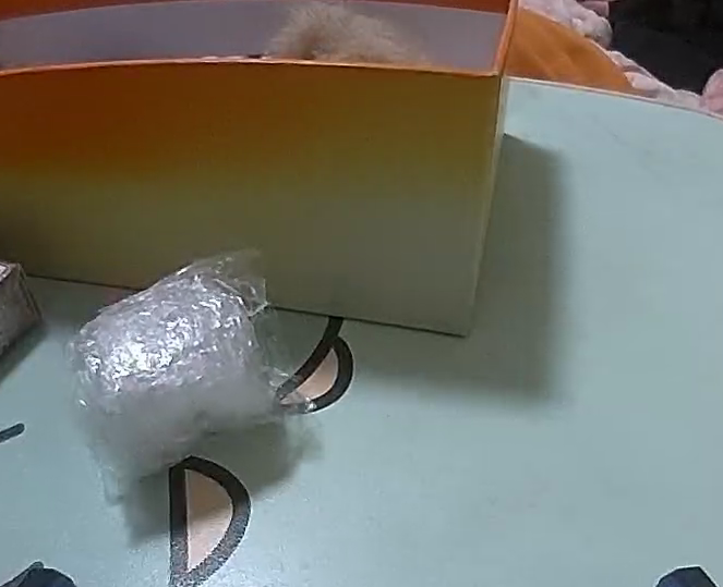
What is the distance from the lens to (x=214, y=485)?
130 millimetres

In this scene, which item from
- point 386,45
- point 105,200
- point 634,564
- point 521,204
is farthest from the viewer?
point 386,45

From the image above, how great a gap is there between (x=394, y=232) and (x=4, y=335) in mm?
102

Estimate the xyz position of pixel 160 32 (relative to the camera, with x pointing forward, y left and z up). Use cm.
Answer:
(25.8, 8.2, 11.1)

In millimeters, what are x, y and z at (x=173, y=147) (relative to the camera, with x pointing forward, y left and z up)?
(144, 42, 33)

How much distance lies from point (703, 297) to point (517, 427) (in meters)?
0.079

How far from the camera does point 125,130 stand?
0.472ft

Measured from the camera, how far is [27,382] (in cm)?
15.2

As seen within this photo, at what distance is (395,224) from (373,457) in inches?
1.97

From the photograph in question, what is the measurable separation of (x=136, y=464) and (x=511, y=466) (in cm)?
7.6

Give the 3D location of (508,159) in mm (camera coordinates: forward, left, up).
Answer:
(236, -53, 49)

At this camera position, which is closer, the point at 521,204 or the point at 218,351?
the point at 218,351

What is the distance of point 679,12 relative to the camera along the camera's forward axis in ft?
3.400

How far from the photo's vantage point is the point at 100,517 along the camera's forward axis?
0.123 metres

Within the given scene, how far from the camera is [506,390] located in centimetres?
14.9

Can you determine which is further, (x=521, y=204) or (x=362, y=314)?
(x=521, y=204)

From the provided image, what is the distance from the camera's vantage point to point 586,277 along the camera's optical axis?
183mm

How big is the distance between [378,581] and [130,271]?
4.17 inches

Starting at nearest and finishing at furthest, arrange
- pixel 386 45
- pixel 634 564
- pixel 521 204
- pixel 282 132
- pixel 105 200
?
pixel 634 564 → pixel 282 132 → pixel 105 200 → pixel 521 204 → pixel 386 45

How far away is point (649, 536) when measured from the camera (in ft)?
0.387

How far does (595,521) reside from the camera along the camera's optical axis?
122 millimetres

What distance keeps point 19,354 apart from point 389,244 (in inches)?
3.93

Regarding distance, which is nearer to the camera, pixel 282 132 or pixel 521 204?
pixel 282 132
